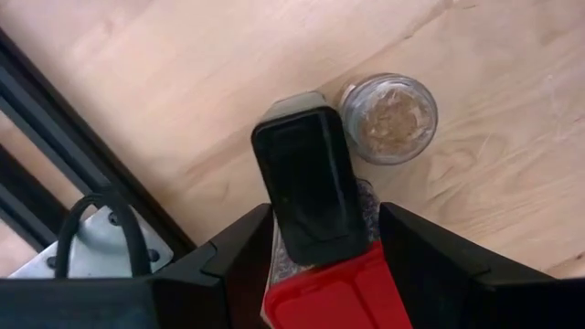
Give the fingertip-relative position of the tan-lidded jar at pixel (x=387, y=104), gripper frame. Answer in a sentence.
It's 2.7 centimetres right, 3.8 centimetres up and 2.5 centimetres forward.
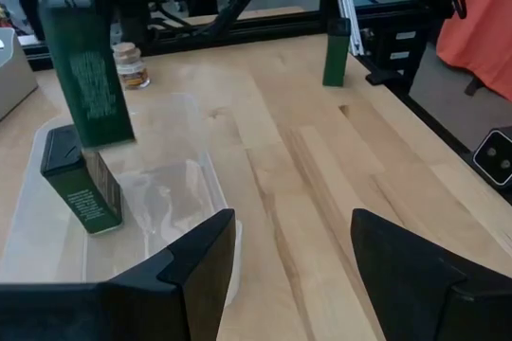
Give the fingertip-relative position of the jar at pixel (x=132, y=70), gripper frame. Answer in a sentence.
It's 20.8 centimetres left, 4.5 centimetres up and 38.2 centimetres forward.
